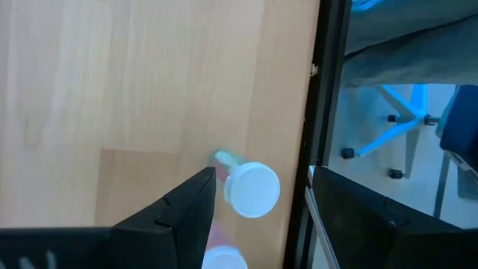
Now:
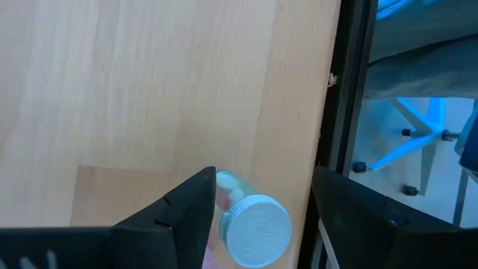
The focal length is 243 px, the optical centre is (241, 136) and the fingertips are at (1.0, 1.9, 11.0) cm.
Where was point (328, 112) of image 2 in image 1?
[312, 99]
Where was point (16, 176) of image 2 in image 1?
[50, 161]
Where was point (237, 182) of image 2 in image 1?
[234, 159]
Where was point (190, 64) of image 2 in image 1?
[192, 61]
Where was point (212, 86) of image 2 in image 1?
[211, 80]
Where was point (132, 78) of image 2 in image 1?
[143, 75]
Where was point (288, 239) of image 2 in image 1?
[277, 195]
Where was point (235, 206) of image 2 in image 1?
[234, 173]
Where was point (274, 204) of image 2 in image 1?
[264, 169]
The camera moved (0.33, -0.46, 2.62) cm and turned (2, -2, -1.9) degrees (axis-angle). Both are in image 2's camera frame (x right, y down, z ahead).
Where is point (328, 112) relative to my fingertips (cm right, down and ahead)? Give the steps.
Same point in image 1: (312, 99)
Lens distortion: small
With the camera's turn undone = (312, 99) rotated by (-2, 2, 1.9) degrees = (322, 110)
Disparity in x = 322 - 328 = -6 px, too small to triangulate
Depth by eye: about 17.5 cm
Right of the camera: about 6.4 cm
Down from the camera: about -1.8 cm
Offset = (right, down, depth) - fingertips = (6.4, -1.8, 17.5) - (1.0, 1.9, 11.0) = (5.4, -3.7, 6.5) cm
Would the fingertips close on that exact spot? no
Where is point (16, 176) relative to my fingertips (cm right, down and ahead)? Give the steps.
Same point in image 1: (50, 161)
Lens distortion: small
With the camera's turn undone = (50, 161) rotated by (-2, 2, 1.9) degrees = (62, 163)
Disparity in x = 62 - 16 = 46 px
Pixels from centre = 62 - 241 = -179 px
Depth = (focal length * move right - pixels from centre * move ahead) / disparity = (243 * 0.33 - (-179) * 2.62) / 46 = (80.19 - (-468.98)) / 46 = 549.17 / 46 = 11.9 cm
Right of the camera: about -11.2 cm
Down from the camera: about 2.0 cm
Offset = (right, down, depth) - fingertips = (-11.2, 2.0, 11.9) - (1.0, 1.9, 11.0) = (-12.2, 0.1, 0.9) cm
Would the fingertips close on that exact spot? no
